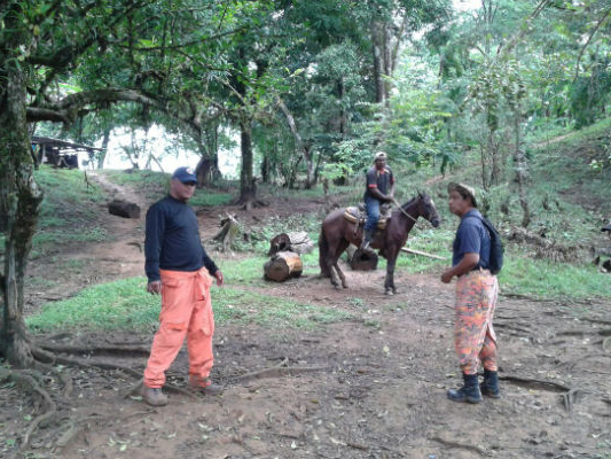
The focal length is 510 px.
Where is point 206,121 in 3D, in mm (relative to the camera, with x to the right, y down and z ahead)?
(-2323, -2558, 12126)

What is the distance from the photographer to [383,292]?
10.3m

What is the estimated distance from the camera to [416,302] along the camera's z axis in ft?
31.6

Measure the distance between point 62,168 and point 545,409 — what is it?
29529mm

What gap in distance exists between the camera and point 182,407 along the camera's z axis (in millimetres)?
4662

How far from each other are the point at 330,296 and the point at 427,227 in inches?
304

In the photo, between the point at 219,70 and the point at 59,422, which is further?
the point at 219,70

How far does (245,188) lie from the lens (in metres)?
19.9

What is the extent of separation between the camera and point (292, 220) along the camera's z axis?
18301mm

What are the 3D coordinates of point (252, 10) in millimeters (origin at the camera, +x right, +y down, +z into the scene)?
(-711, -2958, 6937)

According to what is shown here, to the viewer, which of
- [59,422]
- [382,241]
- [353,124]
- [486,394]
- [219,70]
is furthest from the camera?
[353,124]

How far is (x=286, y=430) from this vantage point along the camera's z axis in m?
4.49

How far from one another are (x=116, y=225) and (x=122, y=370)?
12997mm

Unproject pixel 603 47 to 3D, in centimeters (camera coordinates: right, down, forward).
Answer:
(469, -286, 789)

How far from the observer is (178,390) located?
4.97 m

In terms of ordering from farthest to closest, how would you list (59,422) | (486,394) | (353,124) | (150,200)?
(150,200), (353,124), (486,394), (59,422)

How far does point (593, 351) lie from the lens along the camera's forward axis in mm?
6925

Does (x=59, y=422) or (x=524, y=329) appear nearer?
(x=59, y=422)

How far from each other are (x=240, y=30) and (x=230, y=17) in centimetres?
74

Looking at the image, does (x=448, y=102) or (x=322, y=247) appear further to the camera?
(x=448, y=102)

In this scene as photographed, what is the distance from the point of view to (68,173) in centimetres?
2653

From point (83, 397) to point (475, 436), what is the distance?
3.60 meters

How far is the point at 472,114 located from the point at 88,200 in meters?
18.9
